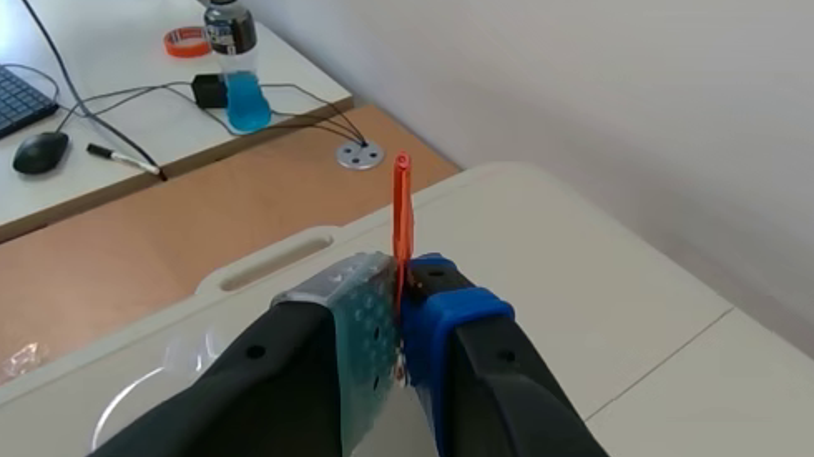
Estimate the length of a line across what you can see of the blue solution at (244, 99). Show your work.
True size ≈ 9.1 cm
Endpoints: (236, 73), (254, 130)
Apparent size = √((254 − 236)² + (130 − 73)²) = 60 px
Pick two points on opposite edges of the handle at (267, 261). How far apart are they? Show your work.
True size ≈ 13.1 cm
Endpoints: (197, 294), (337, 230)
Apparent size = √((337 − 197)² + (294 − 230)²) = 154 px
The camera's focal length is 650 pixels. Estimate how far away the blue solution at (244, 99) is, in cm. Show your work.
Depth = focal length × true size / apparent size = 650 × 9.1 / 60 = 98.6 cm
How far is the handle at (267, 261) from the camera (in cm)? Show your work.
Depth = focal length × true size / apparent size = 650 × 13.1 / 154 = 55.3 cm
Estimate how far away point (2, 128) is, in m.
1.008
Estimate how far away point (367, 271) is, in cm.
11.8
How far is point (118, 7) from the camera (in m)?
1.337
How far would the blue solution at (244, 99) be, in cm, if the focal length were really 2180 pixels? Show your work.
Depth = focal length × true size / apparent size = 2180 × 9.1 / 60 = 330.6 cm
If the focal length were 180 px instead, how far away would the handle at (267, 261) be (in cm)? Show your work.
Depth = focal length × true size / apparent size = 180 × 13.1 / 154 = 15.3 cm
